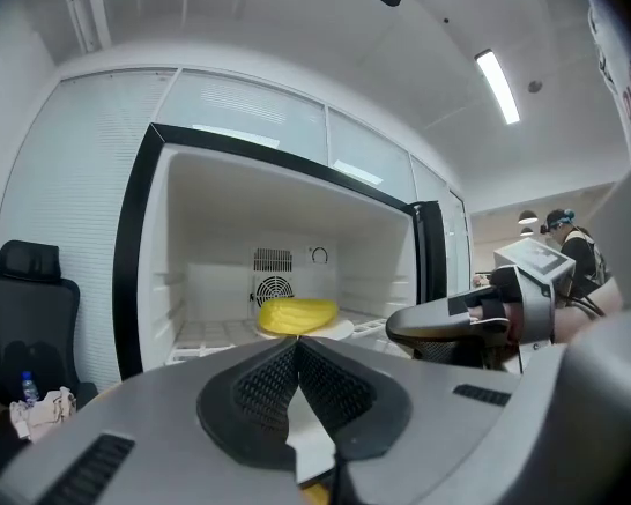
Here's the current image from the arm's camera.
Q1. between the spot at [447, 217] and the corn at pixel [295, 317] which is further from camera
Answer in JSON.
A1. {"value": "spot at [447, 217]"}

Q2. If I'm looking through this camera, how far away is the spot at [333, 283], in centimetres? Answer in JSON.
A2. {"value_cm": 43.5}

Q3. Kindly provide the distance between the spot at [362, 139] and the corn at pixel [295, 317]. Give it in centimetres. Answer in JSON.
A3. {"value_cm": 153.0}

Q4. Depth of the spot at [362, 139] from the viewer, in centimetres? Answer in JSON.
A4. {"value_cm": 127.7}

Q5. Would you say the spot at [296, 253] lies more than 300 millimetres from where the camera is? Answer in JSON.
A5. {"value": true}

